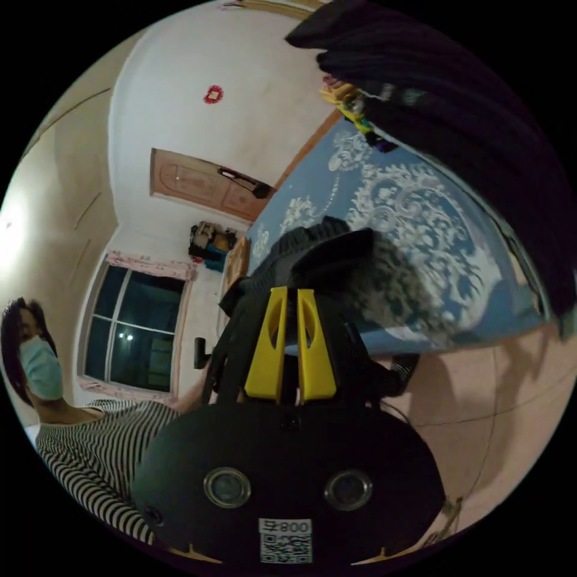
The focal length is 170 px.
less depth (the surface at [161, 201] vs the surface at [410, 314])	the surface at [410, 314]
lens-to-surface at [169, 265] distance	320 cm
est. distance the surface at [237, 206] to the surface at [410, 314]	347 cm
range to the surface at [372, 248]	36 cm
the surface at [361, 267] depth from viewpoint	36 cm
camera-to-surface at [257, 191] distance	250 cm
